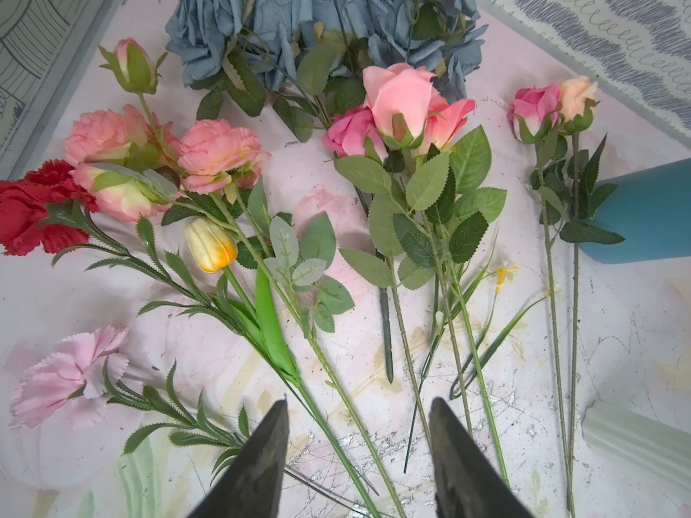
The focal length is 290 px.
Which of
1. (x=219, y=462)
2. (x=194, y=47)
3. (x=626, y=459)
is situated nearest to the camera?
(x=194, y=47)

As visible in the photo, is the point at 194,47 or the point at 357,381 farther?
the point at 357,381

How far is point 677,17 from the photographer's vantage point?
31.2 cm

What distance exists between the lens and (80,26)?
0.876 ft

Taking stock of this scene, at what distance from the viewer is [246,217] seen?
0.820 feet

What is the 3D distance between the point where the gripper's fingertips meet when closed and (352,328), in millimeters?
195

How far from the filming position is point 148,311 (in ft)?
0.831

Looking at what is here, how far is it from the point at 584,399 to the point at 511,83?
378mm

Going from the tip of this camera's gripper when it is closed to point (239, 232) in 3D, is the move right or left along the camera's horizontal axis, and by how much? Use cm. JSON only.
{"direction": "left", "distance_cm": 9.1}

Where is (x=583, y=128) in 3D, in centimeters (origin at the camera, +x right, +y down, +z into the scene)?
(27.9, -14.3, 32.3)

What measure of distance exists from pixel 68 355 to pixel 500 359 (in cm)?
38.1

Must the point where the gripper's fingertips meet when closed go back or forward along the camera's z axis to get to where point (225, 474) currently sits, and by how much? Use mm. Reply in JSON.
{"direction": "back", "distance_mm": 27}

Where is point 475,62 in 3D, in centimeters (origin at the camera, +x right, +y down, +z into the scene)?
(12.8, -18.2, 27.6)

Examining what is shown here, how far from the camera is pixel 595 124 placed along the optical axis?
1.234 ft

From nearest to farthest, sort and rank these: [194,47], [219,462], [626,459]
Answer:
[194,47]
[219,462]
[626,459]

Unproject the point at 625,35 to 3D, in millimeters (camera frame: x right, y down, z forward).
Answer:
(357, -267, 345)

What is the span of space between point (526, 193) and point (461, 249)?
17.4 cm

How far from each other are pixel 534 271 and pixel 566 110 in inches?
7.03

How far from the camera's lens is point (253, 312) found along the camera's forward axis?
0.839ft

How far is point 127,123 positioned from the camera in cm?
19.7

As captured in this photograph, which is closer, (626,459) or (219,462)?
(219,462)

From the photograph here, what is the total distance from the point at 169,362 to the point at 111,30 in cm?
27.6

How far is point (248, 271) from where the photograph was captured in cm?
27.2

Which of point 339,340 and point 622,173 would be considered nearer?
point 339,340

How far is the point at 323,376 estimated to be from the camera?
28.2cm

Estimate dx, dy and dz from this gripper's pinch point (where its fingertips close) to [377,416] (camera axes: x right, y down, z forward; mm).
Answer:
(28, 98, 194)

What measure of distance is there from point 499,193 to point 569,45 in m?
0.291
